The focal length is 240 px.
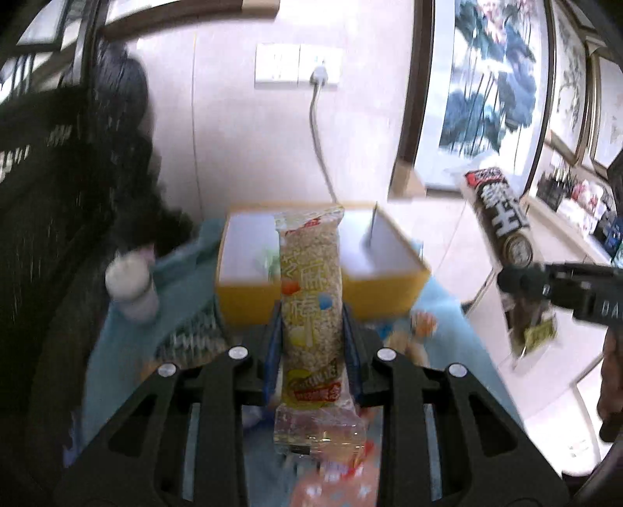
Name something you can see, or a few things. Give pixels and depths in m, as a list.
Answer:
- white lidded cup (132, 289): 0.284 m
- open yellow box (382, 291): 0.346 m
- dark packet (502, 211): 0.124 m

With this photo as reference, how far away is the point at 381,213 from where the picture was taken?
490 millimetres

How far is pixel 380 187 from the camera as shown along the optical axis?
58.1 cm

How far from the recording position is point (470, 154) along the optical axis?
0.53 metres

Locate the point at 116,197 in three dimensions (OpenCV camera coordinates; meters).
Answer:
(-0.408, -0.107, 0.371)

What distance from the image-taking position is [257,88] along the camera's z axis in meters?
0.39

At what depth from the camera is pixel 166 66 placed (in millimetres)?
310

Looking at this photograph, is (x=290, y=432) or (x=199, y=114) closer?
(x=290, y=432)

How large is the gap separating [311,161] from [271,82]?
0.20 metres

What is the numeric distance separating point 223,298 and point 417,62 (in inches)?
23.98

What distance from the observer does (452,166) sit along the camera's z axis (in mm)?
540

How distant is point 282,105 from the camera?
0.42 meters

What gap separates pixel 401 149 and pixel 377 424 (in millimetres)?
558

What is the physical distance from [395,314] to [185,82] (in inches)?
23.94

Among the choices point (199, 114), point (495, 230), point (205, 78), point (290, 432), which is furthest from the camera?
point (199, 114)

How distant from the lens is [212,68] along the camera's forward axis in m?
0.34

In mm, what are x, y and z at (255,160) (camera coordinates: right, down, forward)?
(-118, -190, 484)

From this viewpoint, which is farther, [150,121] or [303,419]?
[150,121]
